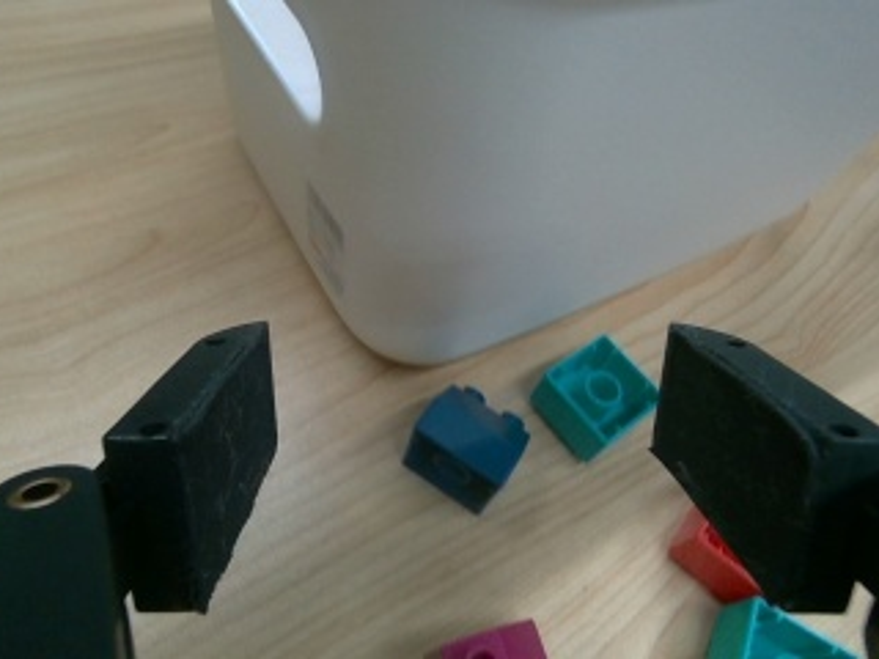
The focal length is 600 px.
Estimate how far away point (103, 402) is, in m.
0.200
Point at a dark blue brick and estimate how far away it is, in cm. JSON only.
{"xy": [465, 448], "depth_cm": 17.6}
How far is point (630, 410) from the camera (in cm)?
21.1
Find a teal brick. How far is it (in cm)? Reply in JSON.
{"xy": [594, 394], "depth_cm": 21.4}
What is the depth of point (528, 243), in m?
0.163
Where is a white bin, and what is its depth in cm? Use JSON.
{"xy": [542, 152], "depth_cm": 12.9}
